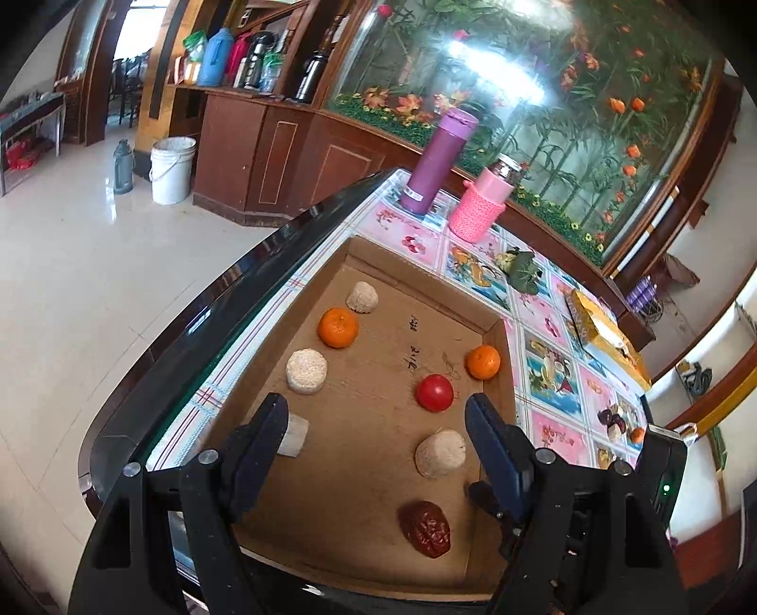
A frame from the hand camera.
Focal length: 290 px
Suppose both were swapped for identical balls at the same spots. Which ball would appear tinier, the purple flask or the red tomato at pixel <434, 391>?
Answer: The purple flask.
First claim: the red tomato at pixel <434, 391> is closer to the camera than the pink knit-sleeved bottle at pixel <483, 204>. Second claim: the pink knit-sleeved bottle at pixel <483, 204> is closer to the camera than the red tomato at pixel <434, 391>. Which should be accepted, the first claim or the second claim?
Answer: The first claim.
